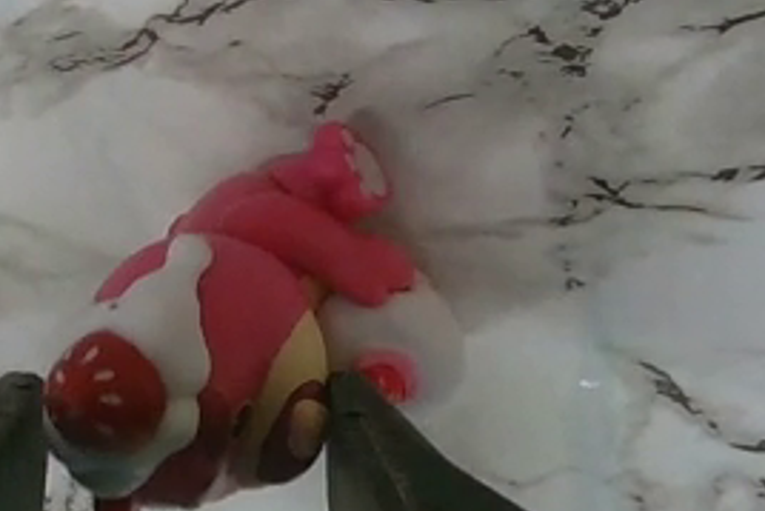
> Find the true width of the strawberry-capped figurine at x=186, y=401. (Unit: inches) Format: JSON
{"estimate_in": 1.4}
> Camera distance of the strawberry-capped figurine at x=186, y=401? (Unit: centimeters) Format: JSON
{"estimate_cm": 12.8}
